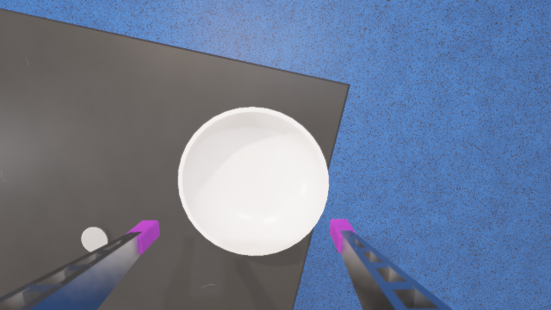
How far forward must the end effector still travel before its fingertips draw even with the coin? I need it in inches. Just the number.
2.7
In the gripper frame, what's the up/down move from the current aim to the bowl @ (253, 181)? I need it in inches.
0.3 up
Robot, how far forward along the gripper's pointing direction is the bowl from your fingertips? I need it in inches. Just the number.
2.5
